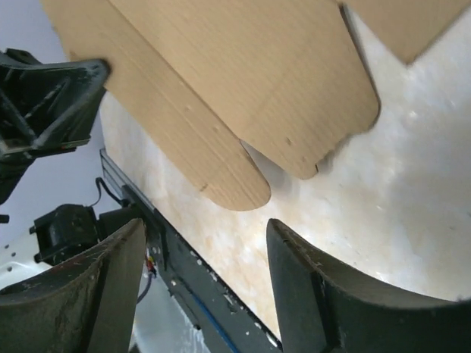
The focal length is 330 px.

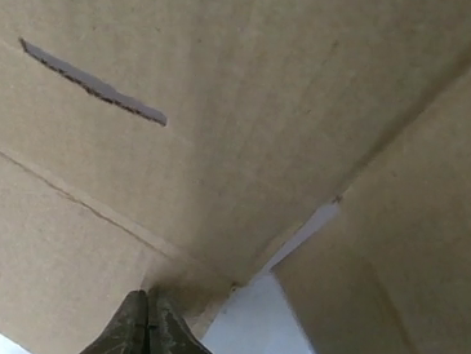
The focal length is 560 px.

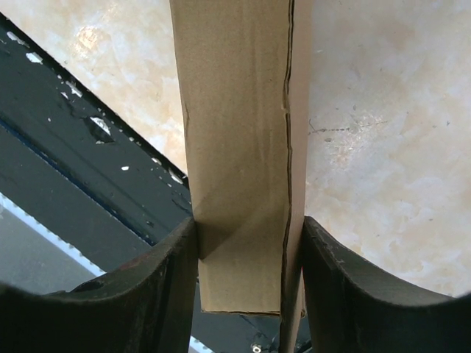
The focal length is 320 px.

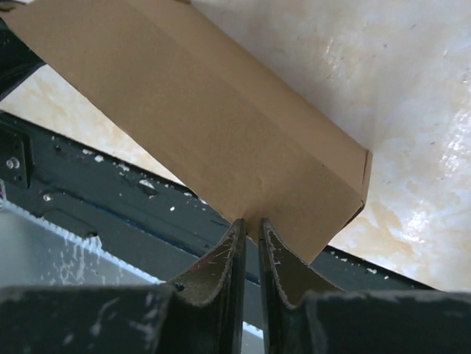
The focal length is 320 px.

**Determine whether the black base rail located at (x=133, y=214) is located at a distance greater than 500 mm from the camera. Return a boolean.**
false

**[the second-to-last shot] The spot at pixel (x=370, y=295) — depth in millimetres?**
Roughly 60 mm from the viewpoint.

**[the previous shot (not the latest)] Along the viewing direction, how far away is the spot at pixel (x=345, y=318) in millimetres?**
The depth is 68 mm.

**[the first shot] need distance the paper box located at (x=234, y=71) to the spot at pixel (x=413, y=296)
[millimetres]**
Somewhere around 153 mm.

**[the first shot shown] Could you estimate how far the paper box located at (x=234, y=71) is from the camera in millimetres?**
191 mm, roughly.

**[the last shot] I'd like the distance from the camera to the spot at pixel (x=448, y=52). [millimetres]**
About 183 mm from the camera.

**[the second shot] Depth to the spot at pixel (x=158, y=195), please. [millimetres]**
Somewhere near 138 mm.

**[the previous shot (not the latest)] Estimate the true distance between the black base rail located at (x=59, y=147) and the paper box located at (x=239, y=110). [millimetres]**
That's roughly 192 mm.

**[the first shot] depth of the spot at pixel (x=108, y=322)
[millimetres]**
Its depth is about 90 mm.

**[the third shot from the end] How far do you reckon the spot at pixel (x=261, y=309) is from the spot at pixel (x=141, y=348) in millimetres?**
Somewhere around 51 mm.

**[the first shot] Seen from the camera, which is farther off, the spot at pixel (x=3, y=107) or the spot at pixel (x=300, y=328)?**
Looks like the spot at pixel (x=3, y=107).

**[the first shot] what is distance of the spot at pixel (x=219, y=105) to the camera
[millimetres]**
The depth is 203 mm.

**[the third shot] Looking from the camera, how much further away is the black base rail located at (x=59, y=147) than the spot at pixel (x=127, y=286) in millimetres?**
The black base rail located at (x=59, y=147) is 179 mm farther back.

